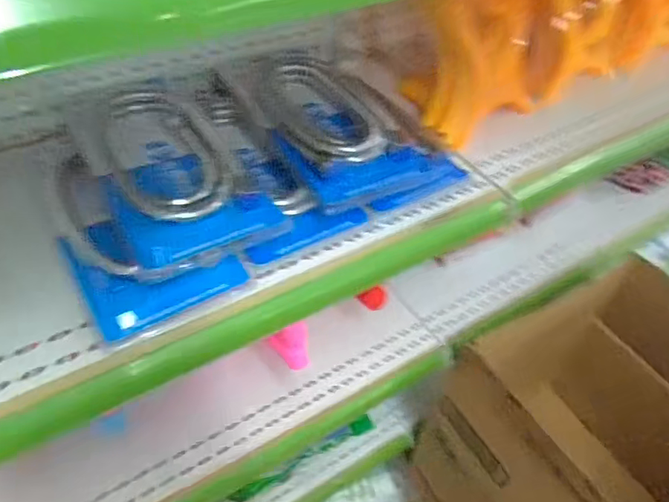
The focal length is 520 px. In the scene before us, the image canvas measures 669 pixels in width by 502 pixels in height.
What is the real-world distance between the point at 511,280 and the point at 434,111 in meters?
0.422

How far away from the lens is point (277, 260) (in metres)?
0.499

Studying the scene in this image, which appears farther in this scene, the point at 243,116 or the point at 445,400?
the point at 445,400

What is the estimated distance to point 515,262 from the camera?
1.005 metres

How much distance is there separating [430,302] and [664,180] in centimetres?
75.6

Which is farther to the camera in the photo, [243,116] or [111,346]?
[243,116]

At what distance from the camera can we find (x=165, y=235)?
44.9 centimetres

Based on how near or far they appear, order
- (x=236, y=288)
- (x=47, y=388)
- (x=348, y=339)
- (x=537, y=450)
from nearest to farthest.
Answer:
(x=47, y=388) < (x=236, y=288) < (x=537, y=450) < (x=348, y=339)

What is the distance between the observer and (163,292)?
1.463 ft

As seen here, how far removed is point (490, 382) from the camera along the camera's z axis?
2.537 feet

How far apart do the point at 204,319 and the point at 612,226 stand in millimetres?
1093

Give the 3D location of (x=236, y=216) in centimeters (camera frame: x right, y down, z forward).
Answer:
(-8.9, -3.1, 47.1)

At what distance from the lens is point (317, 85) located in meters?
0.616

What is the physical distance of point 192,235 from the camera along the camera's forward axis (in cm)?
45.7

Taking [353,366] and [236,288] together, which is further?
[353,366]

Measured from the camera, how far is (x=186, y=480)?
0.675 meters

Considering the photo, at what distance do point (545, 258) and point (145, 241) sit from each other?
33.01 inches

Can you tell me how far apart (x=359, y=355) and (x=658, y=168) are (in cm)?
89.8

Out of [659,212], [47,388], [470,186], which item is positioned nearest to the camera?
[47,388]

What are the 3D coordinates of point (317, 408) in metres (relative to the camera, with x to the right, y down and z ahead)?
(-0.025, 0.230, 0.757)

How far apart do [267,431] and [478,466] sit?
0.372 m

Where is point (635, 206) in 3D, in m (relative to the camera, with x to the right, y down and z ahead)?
(0.709, -0.104, 1.225)

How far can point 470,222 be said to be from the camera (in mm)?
604
